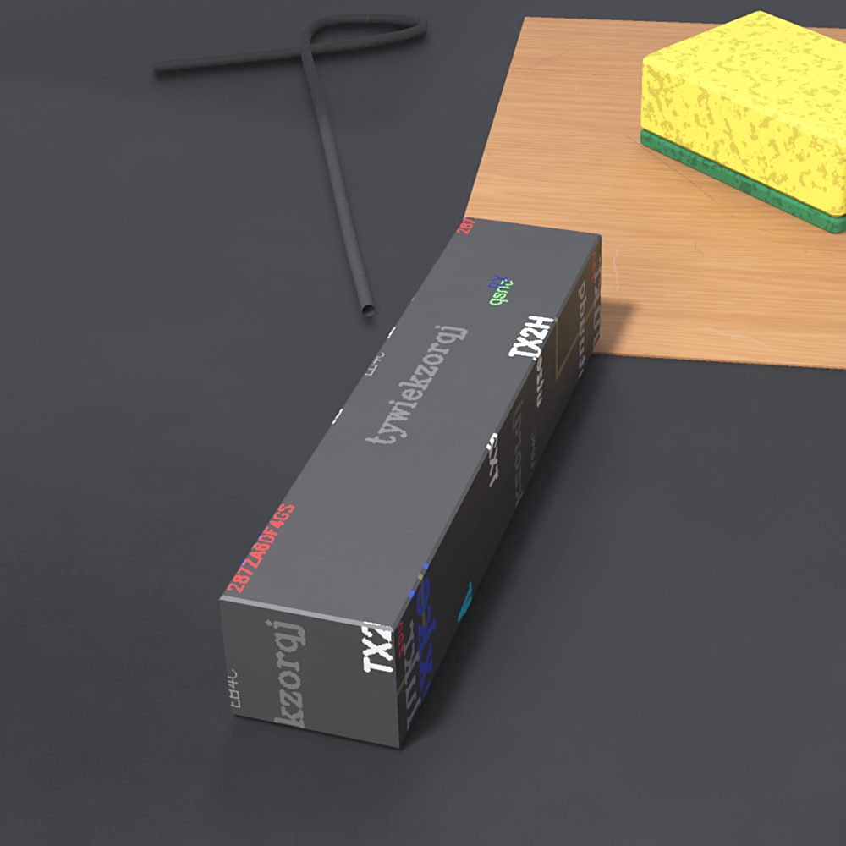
Operator: From where the camera stands, is the sponge at (755, 113) or the box at (413, 486) closer?
Robot: the box
Operator: From this vantage point, how far off is the point at (343, 641)? A rough figure will do.
Robot: 50 cm
Operator: Let me know the depth of the point at (333, 577). A rough figure will do.
Robot: 51 cm
Operator: Taking depth into account, what's the distance between the box at (413, 486) and the sponge at (755, 113)? A rough figure will do.
Robot: 25 cm
